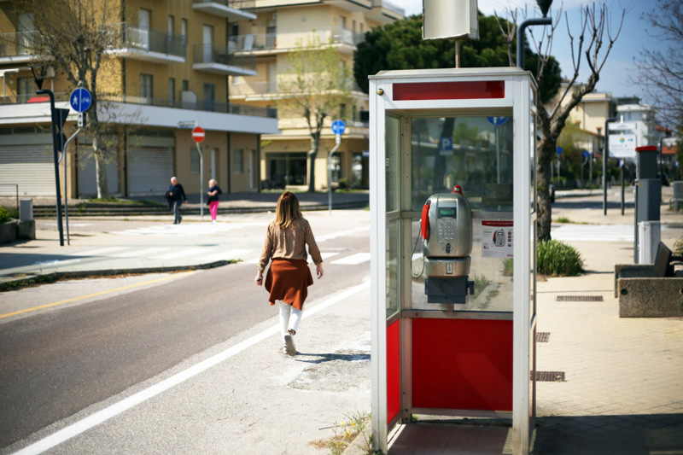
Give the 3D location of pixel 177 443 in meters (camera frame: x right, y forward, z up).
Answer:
(-1.14, 5.38, -1.49)

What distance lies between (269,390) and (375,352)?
2.14m

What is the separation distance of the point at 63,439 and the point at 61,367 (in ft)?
7.08

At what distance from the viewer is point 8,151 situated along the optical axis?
41219 mm

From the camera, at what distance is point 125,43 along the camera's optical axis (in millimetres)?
37938

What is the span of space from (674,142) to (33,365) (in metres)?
75.0

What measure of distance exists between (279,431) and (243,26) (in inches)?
2587

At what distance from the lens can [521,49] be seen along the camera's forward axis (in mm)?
11680

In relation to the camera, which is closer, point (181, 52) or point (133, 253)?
point (133, 253)

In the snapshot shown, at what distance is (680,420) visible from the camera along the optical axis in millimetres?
5449

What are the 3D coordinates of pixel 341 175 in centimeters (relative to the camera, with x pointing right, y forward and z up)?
(4, 6550, 438)

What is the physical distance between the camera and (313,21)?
62.8 metres

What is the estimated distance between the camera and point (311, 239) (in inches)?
325

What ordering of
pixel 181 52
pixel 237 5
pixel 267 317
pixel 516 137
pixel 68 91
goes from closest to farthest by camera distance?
pixel 516 137 → pixel 267 317 → pixel 68 91 → pixel 181 52 → pixel 237 5

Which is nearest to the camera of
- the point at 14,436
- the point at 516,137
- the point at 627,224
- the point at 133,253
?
the point at 516,137

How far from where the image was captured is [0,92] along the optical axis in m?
43.1

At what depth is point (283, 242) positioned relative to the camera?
8.23 metres

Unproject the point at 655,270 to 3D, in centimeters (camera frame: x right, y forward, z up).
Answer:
(411, 1020, -56)

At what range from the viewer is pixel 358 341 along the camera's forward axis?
8.80m

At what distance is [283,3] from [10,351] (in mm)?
58904

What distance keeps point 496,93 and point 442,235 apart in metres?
1.04

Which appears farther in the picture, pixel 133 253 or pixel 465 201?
pixel 133 253

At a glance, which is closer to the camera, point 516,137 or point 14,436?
point 516,137
